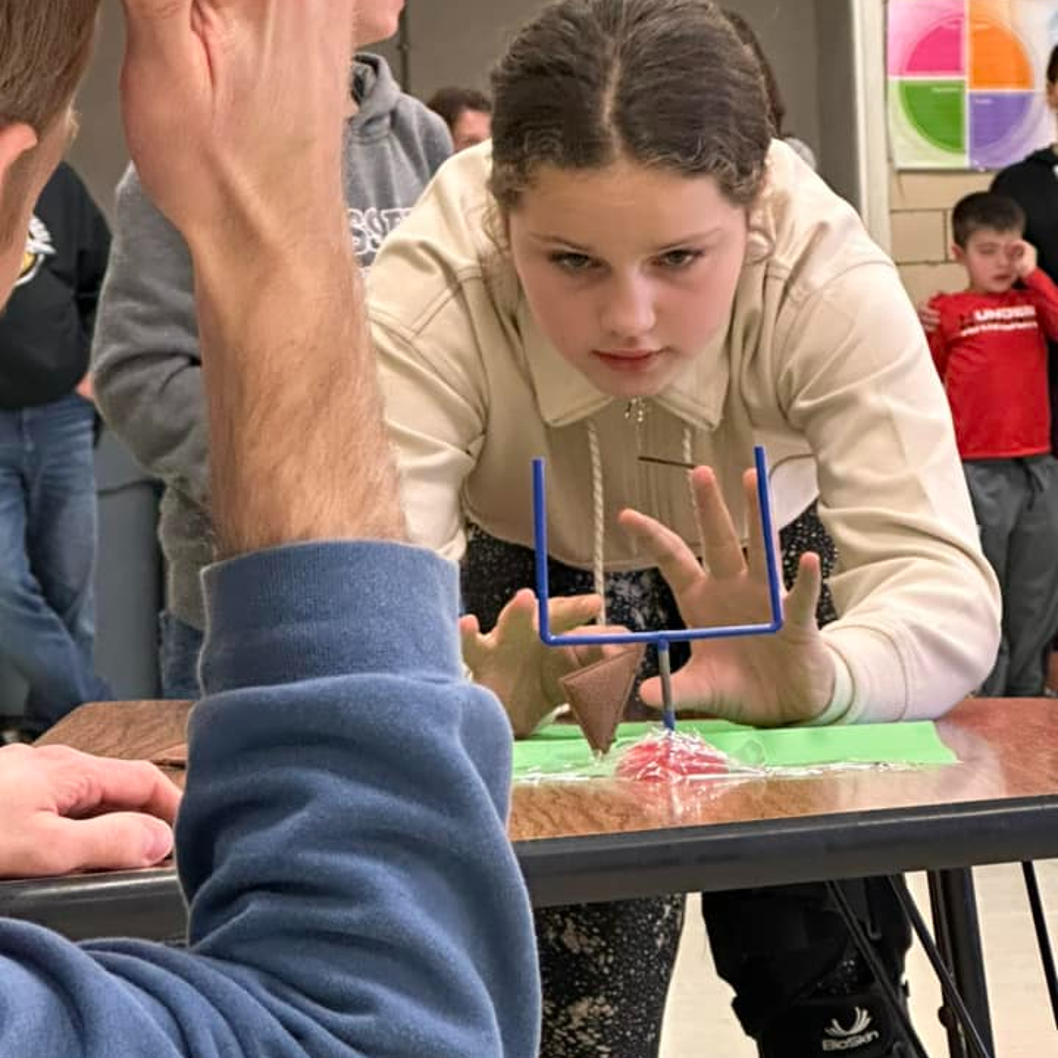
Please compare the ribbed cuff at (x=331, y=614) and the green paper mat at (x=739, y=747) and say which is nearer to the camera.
The closer one is the ribbed cuff.

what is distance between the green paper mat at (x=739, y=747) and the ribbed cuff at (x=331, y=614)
It's about 69.2 centimeters.

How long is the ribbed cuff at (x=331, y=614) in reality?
It measures roughly 9.1 centimeters.

